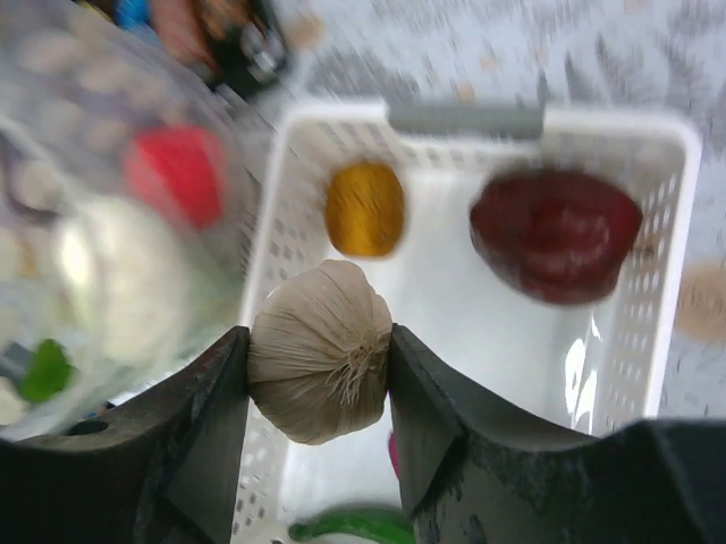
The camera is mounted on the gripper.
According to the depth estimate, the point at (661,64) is 308 mm from the camera.
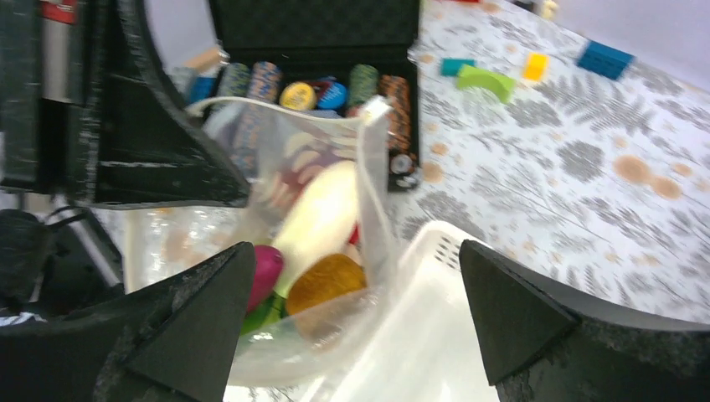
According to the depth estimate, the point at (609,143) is 468 mm from the camera.
